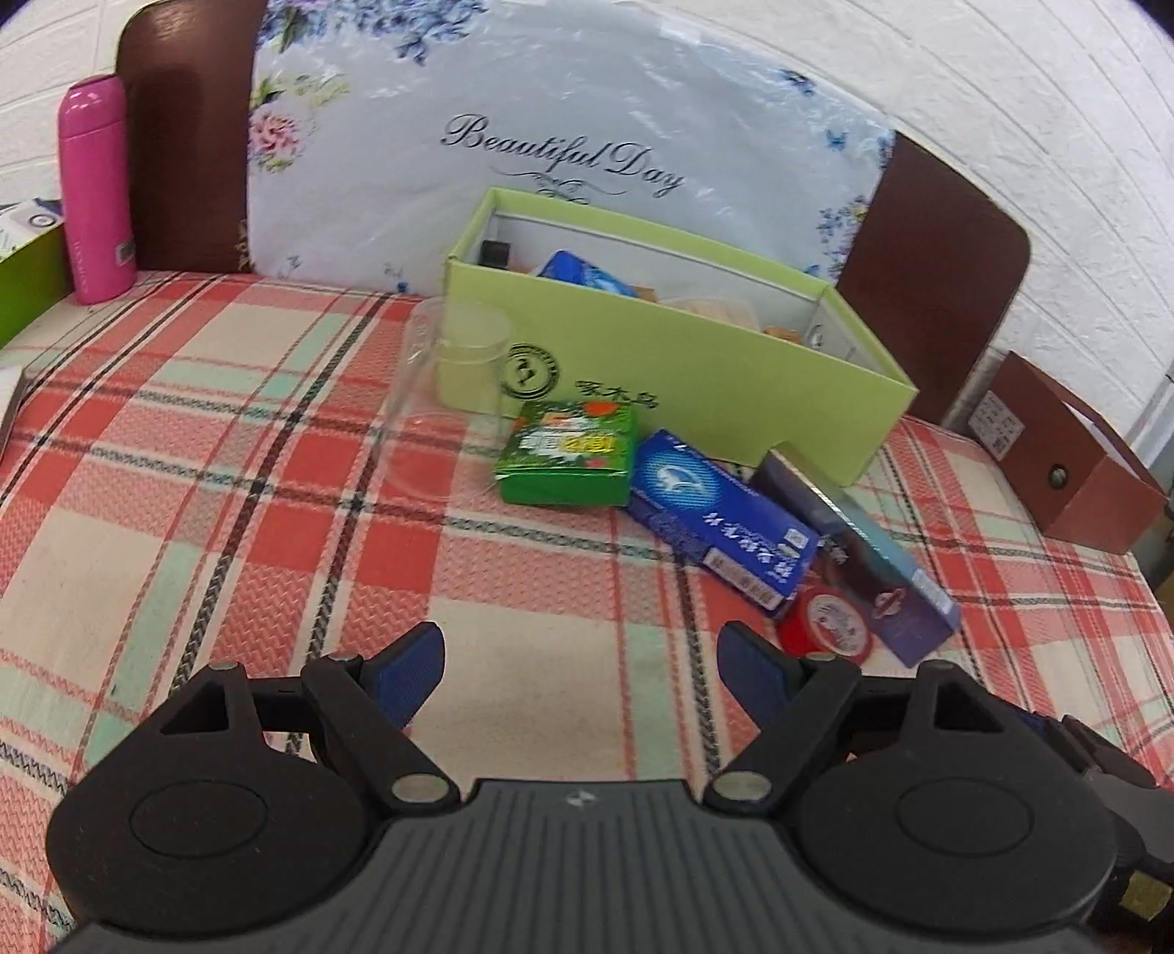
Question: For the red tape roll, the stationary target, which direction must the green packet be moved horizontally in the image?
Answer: right

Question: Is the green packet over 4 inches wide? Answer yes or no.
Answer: no

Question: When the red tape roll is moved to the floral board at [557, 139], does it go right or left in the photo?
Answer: left

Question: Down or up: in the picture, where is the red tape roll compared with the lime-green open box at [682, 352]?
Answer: down

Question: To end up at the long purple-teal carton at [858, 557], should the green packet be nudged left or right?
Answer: right

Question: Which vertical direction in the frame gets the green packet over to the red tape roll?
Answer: down

